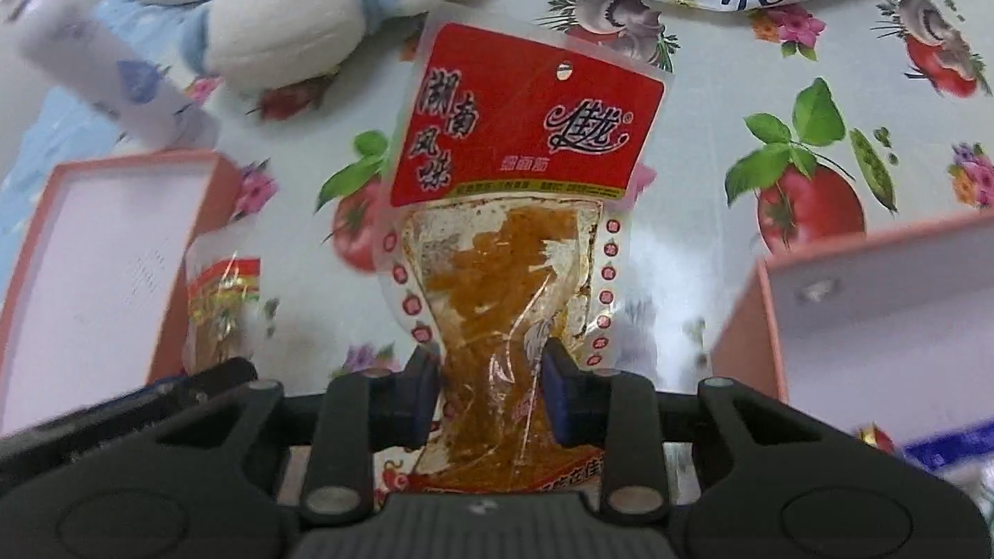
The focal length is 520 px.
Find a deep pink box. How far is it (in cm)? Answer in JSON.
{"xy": [901, 330], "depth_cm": 20.4}
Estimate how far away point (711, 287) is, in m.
0.249
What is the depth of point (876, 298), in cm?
17.7
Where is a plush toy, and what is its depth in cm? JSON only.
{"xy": [282, 21], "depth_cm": 30.4}
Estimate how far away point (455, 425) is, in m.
0.130
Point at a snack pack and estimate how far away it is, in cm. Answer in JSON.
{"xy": [498, 235], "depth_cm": 13.9}
